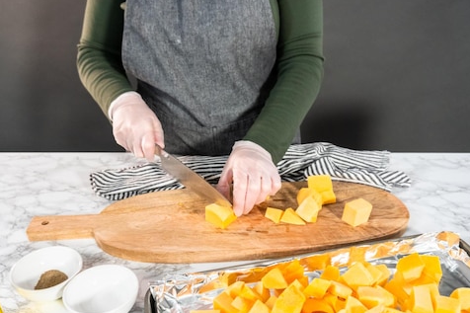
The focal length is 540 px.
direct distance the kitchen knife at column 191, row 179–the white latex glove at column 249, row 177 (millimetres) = 117
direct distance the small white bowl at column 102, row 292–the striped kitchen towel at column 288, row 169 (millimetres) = 471
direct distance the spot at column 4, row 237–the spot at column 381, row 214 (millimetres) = 638
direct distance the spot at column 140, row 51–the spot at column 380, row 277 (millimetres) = 615
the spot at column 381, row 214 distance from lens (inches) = 36
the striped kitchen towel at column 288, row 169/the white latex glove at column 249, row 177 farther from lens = striped kitchen towel
